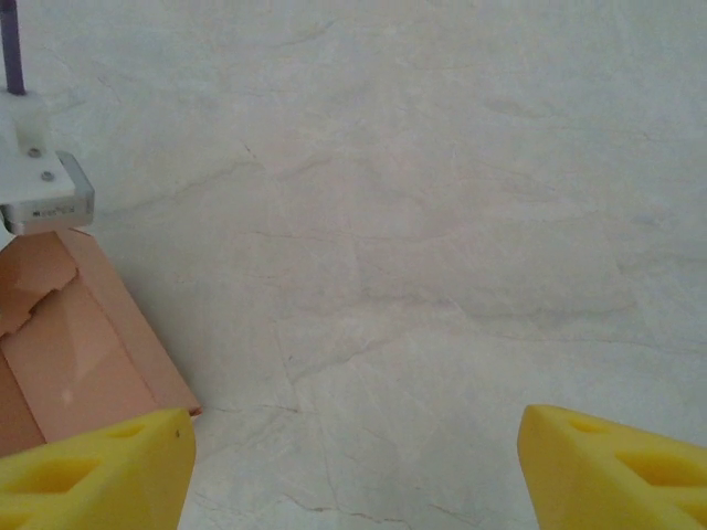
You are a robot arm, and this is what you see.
The box at [77, 353] sideways from the fingers: how far? Measure in centimeters. From here, 18.3 cm left.
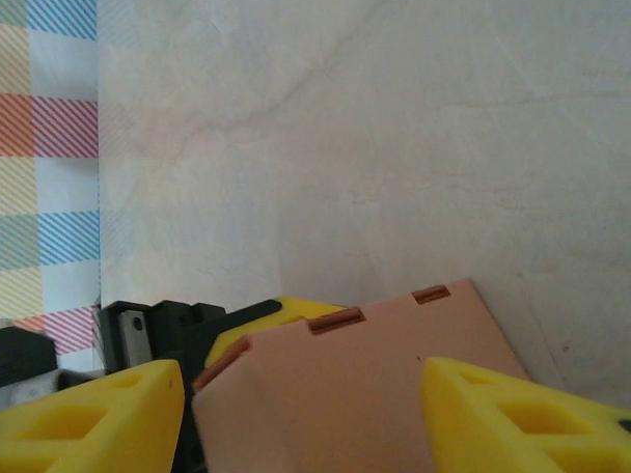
The paper box at [361, 391] sideways from the fingers: how far? Measure in centimeters. From here, 1.6 cm right.
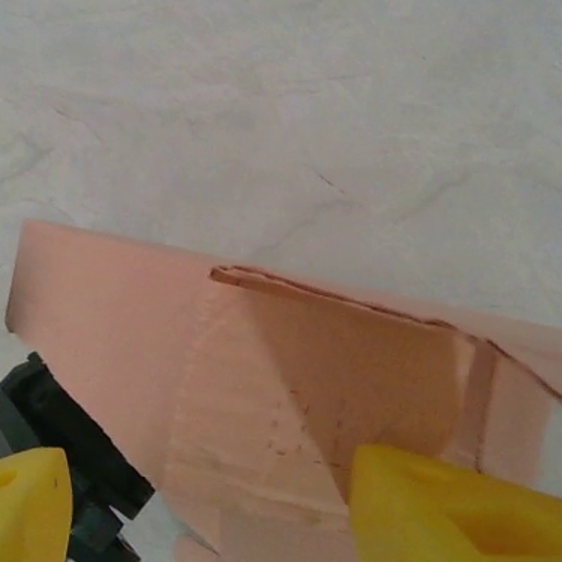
The paper box at [325, 388] sideways from the fingers: how far? Measure in centimeters. From here, 2.0 cm right.
